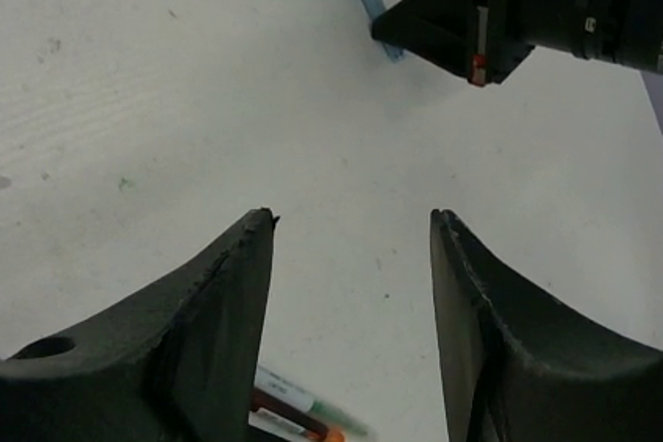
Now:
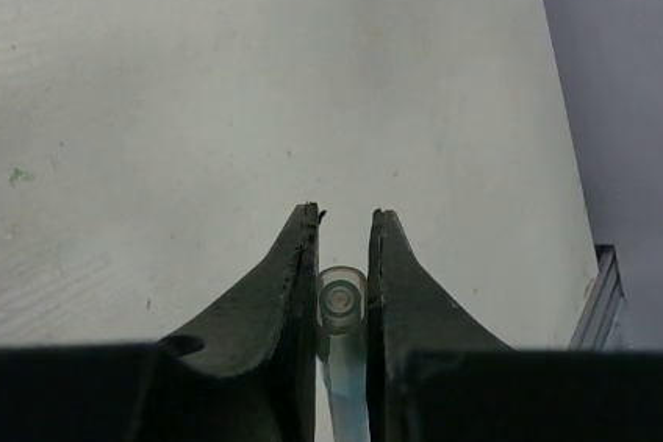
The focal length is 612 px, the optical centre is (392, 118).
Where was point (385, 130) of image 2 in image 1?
[440, 137]
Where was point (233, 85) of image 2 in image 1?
[291, 106]
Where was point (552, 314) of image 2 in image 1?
[649, 312]
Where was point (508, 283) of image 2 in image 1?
[591, 279]
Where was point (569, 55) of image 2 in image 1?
hidden
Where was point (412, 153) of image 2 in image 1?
[470, 157]
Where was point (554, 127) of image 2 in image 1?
[638, 125]
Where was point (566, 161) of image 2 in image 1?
[657, 159]
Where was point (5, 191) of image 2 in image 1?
[116, 194]
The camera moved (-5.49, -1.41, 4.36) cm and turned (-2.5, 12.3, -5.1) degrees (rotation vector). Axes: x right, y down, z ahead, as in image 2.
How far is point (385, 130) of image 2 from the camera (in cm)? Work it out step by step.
In image 1: (440, 137)
Lens distortion: small
Corrected for the turn = (440, 137) rotated by (2.5, -12.3, 5.1) degrees = (307, 109)
Parallax in x = 307 - 385 = -78 px
Pixels from centre = 307 - 392 = -85 px
Depth = (focal length * move right - pixels from centre * move ahead) / parallax = (612 * (-5.49) - (-85) * 4.36) / (-78) = (-3359.88 - (-370.6)) / (-78) = -2989.28 / (-78) = 38.3 cm
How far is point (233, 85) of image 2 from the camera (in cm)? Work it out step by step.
In image 1: (291, 106)
Lens distortion: small
Corrected for the turn = (291, 106) rotated by (2.5, -12.3, 5.1) degrees = (151, 62)
Parallax in x = 151 - 233 = -82 px
Pixels from centre = 151 - 392 = -241 px
Depth = (focal length * move right - pixels from centre * move ahead) / parallax = (612 * (-5.49) - (-241) * 4.36) / (-82) = (-3359.88 - (-1050.76)) / (-82) = -2309.12 / (-82) = 28.2 cm
